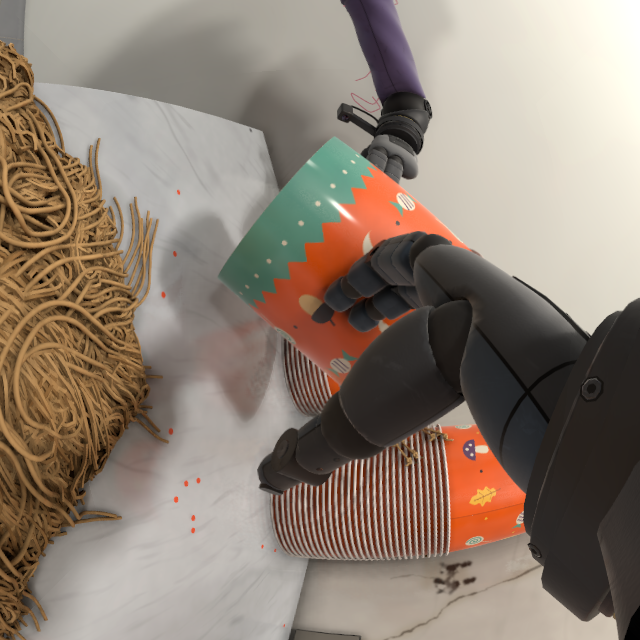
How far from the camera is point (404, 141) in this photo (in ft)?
1.124

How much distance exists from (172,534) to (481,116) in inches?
26.75

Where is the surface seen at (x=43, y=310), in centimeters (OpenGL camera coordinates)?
(-9.8, 0.3, -8.4)

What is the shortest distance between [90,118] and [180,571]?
332 mm

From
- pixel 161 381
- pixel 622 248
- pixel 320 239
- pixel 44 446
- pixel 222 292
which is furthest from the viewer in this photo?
pixel 622 248

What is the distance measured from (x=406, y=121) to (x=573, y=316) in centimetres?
53.3

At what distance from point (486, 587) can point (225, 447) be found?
0.376 meters

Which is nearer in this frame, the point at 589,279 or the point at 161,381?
the point at 161,381

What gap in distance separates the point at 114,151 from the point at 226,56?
0.463 m

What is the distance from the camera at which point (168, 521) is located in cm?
17.7

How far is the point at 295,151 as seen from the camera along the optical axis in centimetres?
51.1

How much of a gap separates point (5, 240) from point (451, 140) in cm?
58.0

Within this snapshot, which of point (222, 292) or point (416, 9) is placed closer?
point (222, 292)

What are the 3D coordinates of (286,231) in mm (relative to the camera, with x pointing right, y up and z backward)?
(-19, 50, -177)

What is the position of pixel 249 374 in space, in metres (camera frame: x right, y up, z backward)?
(-0.076, -0.059, -0.337)

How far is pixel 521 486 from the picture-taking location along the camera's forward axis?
51 mm

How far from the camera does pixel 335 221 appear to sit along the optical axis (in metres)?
0.176

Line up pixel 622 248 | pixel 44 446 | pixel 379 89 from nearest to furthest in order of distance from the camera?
pixel 44 446, pixel 379 89, pixel 622 248

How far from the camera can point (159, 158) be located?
22.8 centimetres

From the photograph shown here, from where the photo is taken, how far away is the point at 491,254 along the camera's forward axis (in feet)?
1.715

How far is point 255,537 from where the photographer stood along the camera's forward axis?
0.274 metres

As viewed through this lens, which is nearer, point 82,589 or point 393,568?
point 82,589

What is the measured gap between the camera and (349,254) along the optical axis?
0.595 feet
